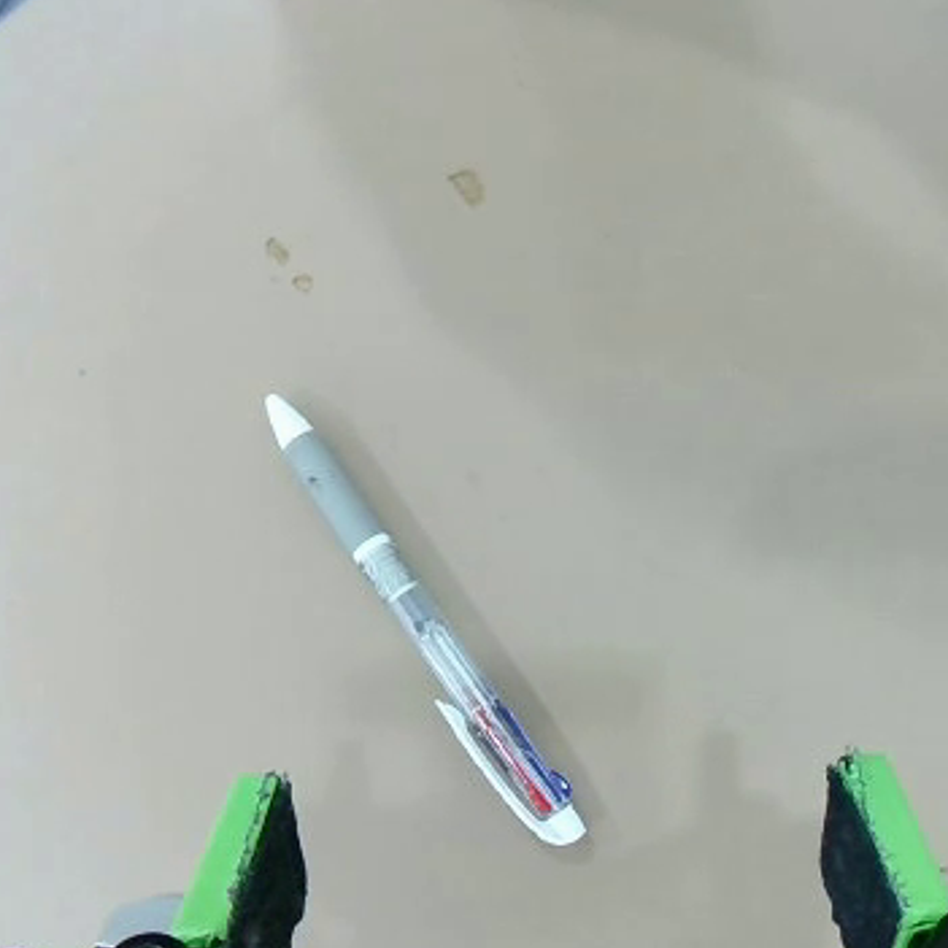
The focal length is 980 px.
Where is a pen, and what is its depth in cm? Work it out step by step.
Location: (484, 725)
Edge pixels: (268, 418), (569, 841)
Span in the image = sqrt((569 - 268)^2 + (841 - 418)^2) = 519 px
Actual span ≈ 13.5 cm
Distance from the camera = focal length * actual span / span in the image = 980 * 13.5 / 519 = 25.5 cm
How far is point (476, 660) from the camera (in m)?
0.248
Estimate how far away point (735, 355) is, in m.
0.247
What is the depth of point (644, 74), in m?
0.259
